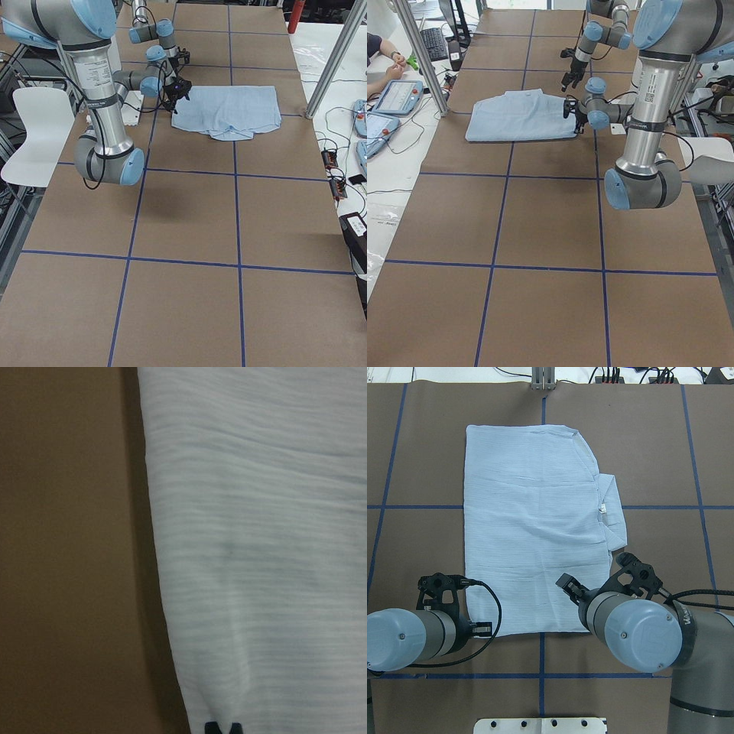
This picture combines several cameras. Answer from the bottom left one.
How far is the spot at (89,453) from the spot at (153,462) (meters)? Roughly 0.032 meters
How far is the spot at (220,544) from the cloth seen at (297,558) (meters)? Roughly 0.044 meters
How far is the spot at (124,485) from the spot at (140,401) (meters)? Roughly 0.047 meters
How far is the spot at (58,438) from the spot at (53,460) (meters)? Roughly 0.011 meters
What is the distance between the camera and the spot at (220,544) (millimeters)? Roughly 172 millimeters
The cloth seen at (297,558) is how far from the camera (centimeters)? Roughly 18.3 centimeters
